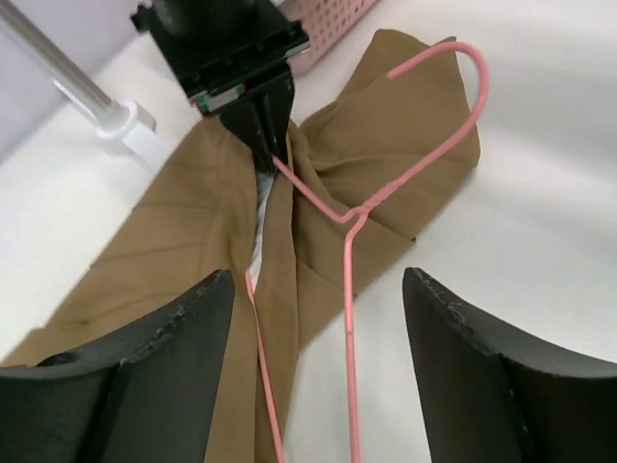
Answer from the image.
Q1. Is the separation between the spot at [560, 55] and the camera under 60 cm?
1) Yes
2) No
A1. 1

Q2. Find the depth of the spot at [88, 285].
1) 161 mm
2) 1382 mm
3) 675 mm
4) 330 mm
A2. 4

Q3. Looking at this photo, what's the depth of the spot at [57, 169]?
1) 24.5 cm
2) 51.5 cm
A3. 2

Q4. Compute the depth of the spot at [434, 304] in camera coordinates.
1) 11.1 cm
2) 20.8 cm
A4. 1

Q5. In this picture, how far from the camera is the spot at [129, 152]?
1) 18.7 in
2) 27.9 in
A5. 1

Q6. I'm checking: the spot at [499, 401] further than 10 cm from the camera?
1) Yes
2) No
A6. 2

